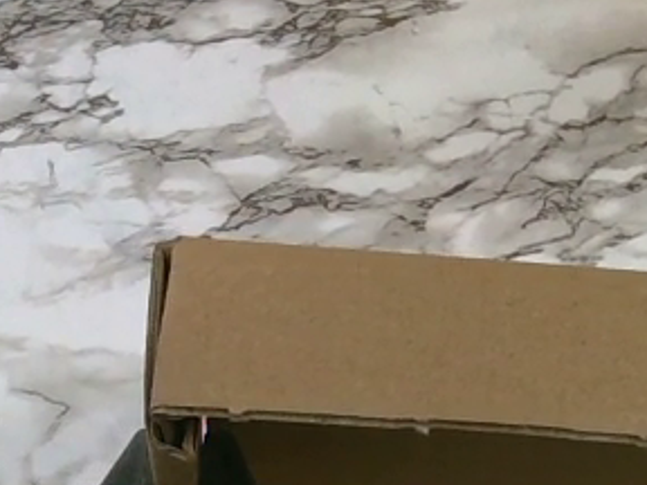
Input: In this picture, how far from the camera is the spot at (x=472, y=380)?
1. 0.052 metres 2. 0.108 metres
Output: 2
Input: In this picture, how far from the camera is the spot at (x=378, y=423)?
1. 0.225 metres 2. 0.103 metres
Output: 2
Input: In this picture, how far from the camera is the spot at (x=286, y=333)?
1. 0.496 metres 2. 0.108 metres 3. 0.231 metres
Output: 2
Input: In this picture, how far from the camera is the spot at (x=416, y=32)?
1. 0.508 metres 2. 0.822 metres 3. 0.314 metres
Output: 3
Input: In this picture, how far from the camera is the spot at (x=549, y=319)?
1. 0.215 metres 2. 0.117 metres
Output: 2
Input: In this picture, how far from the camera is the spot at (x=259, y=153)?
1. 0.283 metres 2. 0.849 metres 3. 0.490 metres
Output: 1
